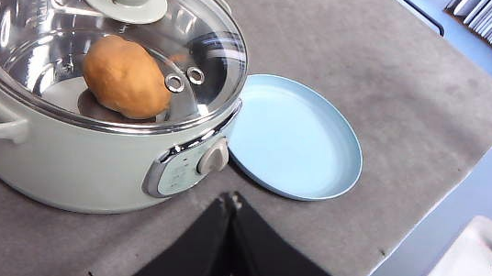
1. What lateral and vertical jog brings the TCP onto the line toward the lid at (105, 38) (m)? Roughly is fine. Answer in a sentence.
Slide 0.12 m to the left and 0.00 m up.
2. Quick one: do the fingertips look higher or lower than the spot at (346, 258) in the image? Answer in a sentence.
The fingertips are higher in the image.
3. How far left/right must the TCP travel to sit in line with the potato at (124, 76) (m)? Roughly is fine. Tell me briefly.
Close to 0.10 m to the left.
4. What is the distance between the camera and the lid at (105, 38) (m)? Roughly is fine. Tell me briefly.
Somewhere near 0.41 m.
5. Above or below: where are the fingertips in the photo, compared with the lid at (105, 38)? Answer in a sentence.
In the photo, the fingertips are below the lid at (105, 38).
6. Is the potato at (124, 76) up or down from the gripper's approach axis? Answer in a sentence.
In the gripper's frame, pointing straight at the potato at (124, 76) requires the gripper to move down.
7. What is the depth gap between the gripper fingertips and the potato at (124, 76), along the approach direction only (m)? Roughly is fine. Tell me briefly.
0.25 m in the pointing direction.
